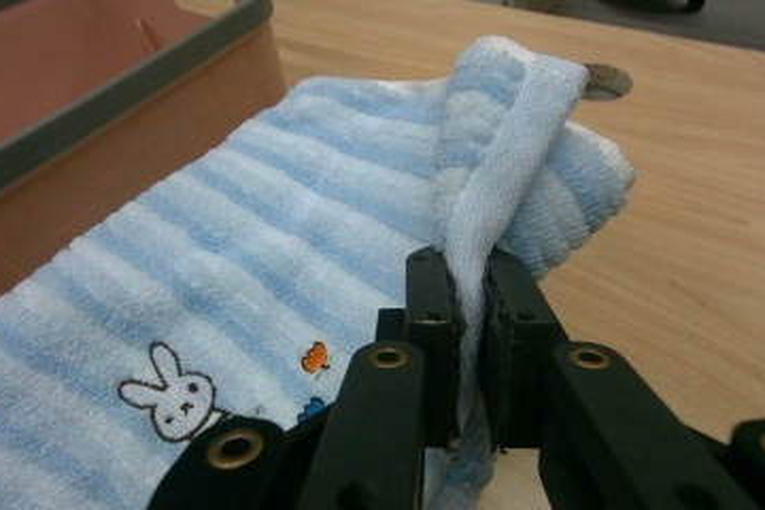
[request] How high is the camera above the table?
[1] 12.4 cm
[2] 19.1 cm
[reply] 2
